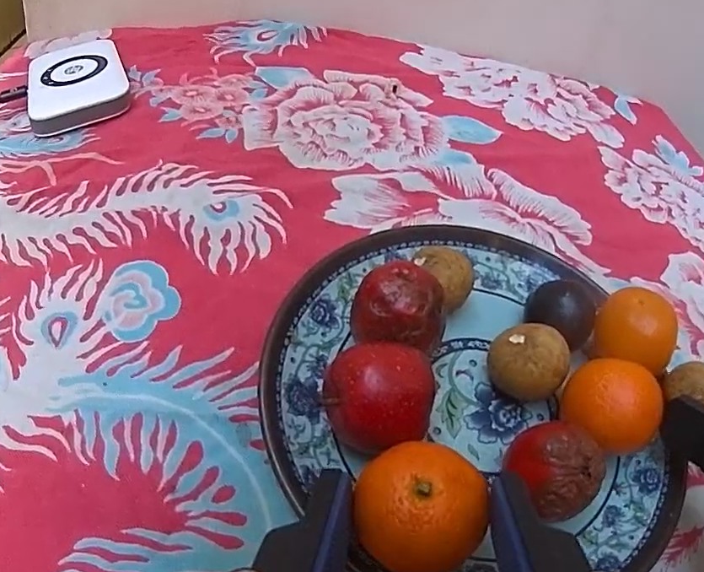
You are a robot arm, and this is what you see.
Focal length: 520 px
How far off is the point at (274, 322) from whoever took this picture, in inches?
6.2 in
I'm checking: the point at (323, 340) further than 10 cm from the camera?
yes
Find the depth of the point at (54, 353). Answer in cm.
15.7 cm
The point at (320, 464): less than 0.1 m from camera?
no
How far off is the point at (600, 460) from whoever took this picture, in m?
0.126 m
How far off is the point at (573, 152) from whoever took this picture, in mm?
306 mm
